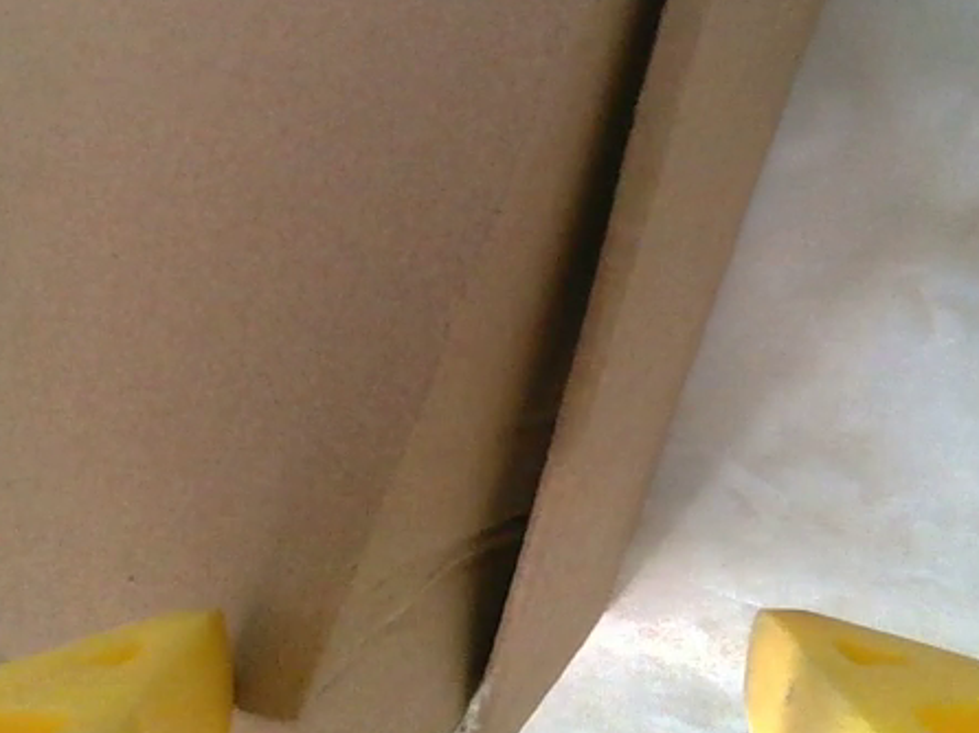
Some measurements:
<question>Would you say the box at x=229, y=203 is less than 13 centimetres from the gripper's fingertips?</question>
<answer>yes</answer>
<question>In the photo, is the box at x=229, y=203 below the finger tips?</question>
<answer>no</answer>
